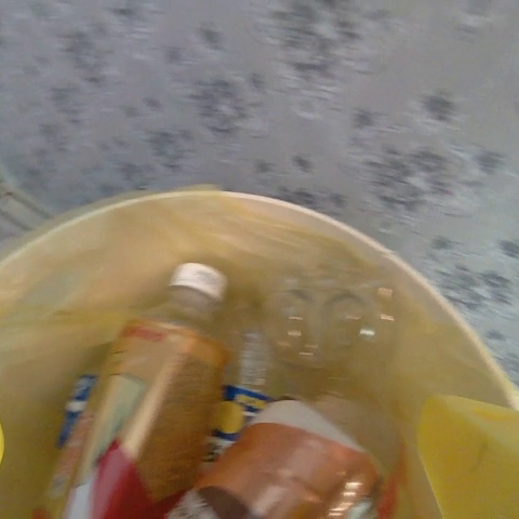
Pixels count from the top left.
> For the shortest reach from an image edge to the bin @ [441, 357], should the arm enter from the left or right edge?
right
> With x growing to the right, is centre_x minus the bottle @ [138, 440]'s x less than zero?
no
